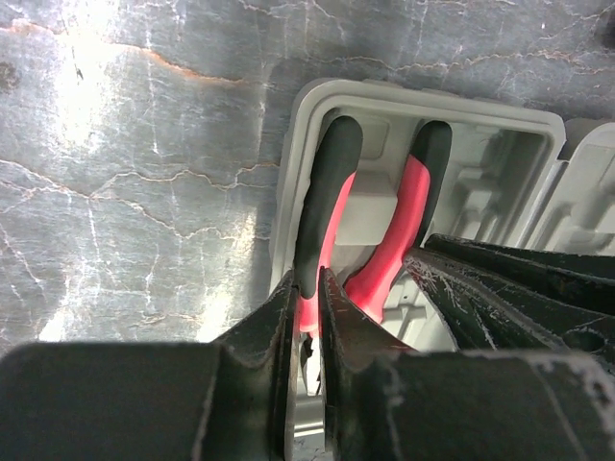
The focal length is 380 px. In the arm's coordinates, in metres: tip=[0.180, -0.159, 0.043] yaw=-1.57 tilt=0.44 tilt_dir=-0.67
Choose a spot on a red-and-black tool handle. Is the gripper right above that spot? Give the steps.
Red-and-black tool handle: pixel (336, 158)
Spot straight below the gripper: (301, 267)
Error right in the image ≈ 0.014 m
Error up in the image ≈ 0.047 m
Image right, in the arm's axes = (cos(yaw), sin(yaw)) = (cos(-1.57), sin(-1.57)) = (0.001, -1.000)
Image up, in the arm's axes = (-sin(yaw), cos(yaw)) = (1.000, 0.001)
Move = error right × image right + error up × image up = 0.014 × (0.001, -1.000) + 0.047 × (1.000, 0.001) = (0.047, -0.014) m
Goal = tip + move = (0.180, -0.159) + (0.047, -0.014) = (0.227, -0.173) m
Length of the move = √(0.047² + (-0.014)²) = 0.049 m
Lined up (within 0.02 m)? 0.049 ≥ 0.02, so no
